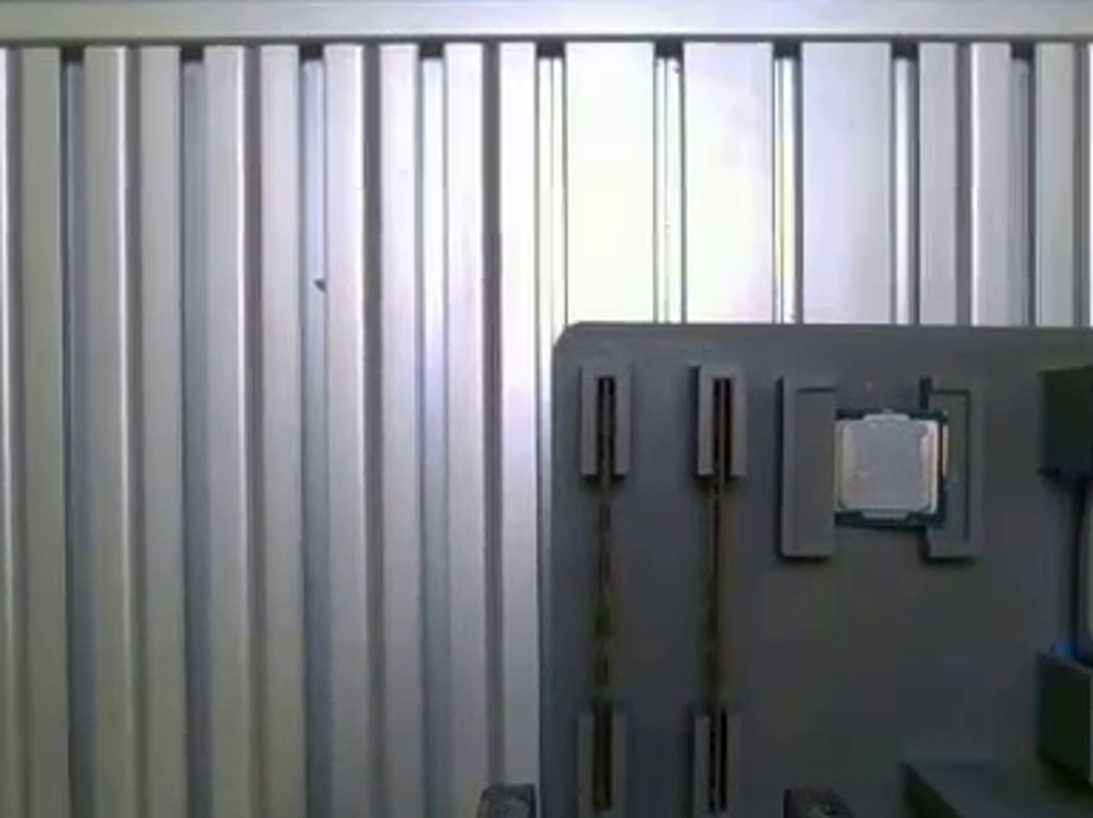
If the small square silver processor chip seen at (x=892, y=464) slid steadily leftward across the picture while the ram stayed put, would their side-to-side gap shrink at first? yes
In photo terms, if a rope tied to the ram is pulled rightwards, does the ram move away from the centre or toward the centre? away from the centre
